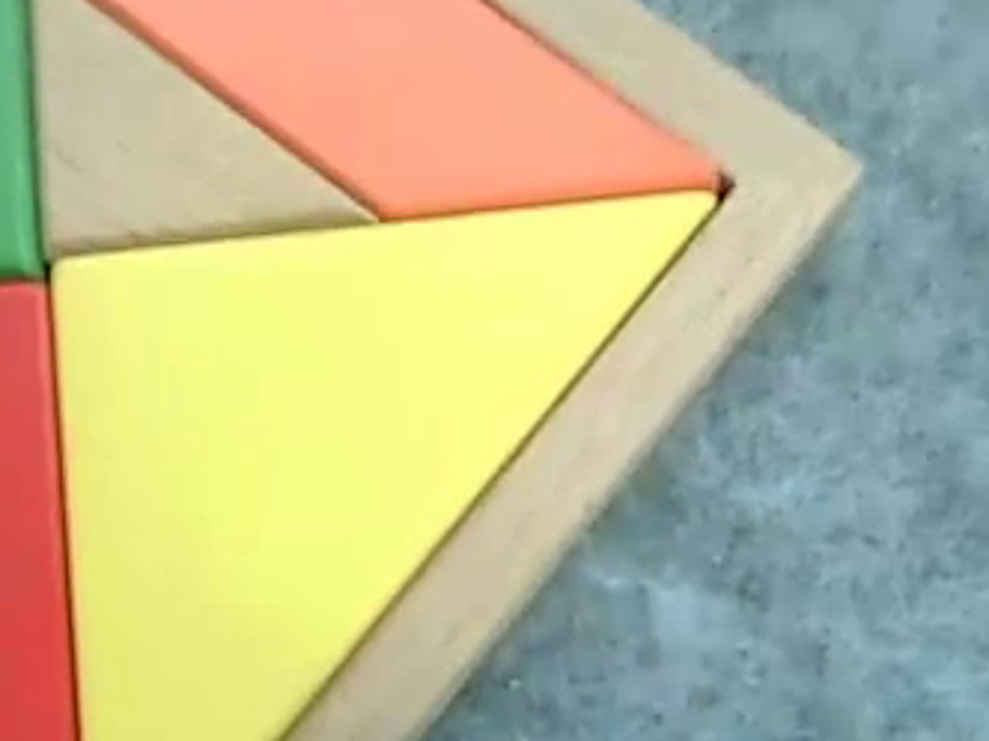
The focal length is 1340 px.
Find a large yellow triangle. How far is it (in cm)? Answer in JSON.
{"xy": [290, 406], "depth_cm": 13.3}
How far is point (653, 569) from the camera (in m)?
0.140
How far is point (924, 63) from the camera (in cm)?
14.9
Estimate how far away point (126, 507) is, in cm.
13.1
